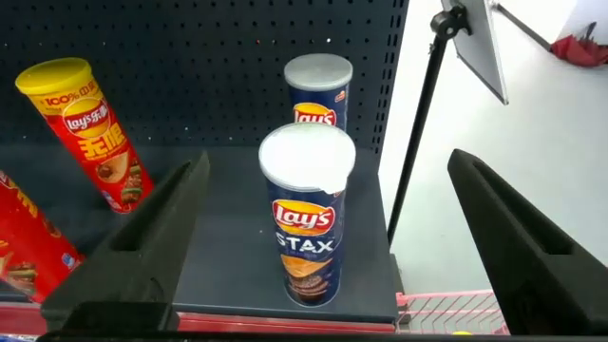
The estimated depth of the surface at 223,101 from the camera is 49 cm.
The difference in camera distance, the surface at 427,266 minus the surface at 46,53, is 94 cm.
By my estimate, the surface at 283,97 is 48 cm from the camera.
Measured from the camera, the farther of the surface at 226,202 and the surface at 216,282 is the surface at 226,202.
Looking through the camera, the surface at 493,47 is about 49 cm away.
